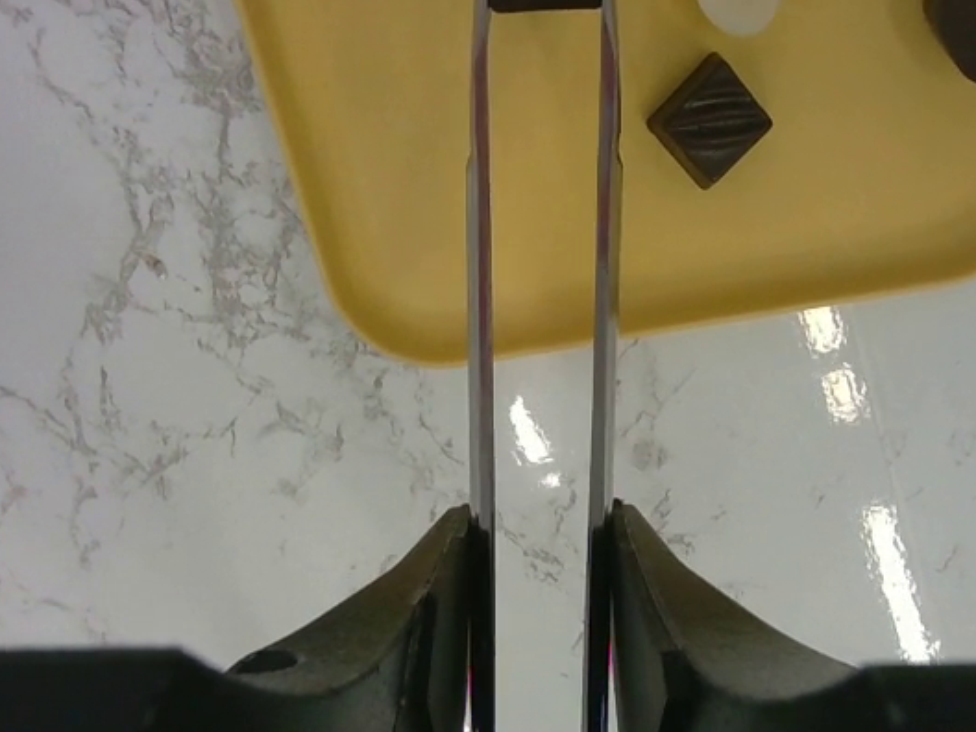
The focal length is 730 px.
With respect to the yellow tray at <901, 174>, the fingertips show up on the left side of the frame.
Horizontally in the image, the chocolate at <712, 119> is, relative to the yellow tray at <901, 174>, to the left.
